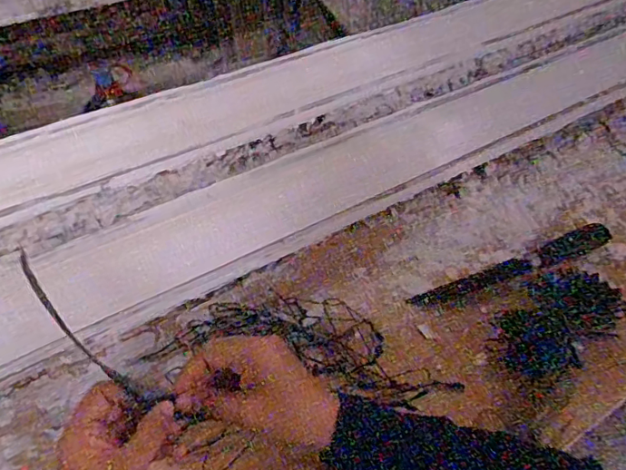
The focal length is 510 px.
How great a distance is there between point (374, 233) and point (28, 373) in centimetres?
38.4

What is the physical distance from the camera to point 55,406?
1.448ft

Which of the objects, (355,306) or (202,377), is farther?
(355,306)

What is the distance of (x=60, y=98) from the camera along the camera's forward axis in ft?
3.90

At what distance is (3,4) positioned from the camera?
3.949 ft

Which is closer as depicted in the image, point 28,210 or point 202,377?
point 202,377

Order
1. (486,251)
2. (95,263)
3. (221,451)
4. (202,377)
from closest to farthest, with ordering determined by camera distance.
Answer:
(221,451), (202,377), (95,263), (486,251)

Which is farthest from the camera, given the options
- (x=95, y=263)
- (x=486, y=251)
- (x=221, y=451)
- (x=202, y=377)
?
(x=486, y=251)

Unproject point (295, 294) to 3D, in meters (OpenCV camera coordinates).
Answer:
(-0.018, 0.063, 0.535)

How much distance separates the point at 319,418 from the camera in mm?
444

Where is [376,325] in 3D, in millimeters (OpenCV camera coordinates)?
(64, 92, 521)

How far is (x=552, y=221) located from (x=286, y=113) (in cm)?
36.9

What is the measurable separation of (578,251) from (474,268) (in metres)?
0.12

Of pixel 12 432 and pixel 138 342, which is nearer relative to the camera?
pixel 12 432

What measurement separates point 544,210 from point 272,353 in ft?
1.30

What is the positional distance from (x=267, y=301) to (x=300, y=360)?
0.08m

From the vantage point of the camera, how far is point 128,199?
606 mm

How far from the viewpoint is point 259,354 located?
1.593 ft

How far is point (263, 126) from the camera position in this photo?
713 millimetres

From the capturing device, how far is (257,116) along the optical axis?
710 mm

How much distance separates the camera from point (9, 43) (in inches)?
46.48

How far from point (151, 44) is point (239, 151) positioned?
50.7 centimetres

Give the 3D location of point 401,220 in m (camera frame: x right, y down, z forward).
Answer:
(0.107, -0.016, 0.625)
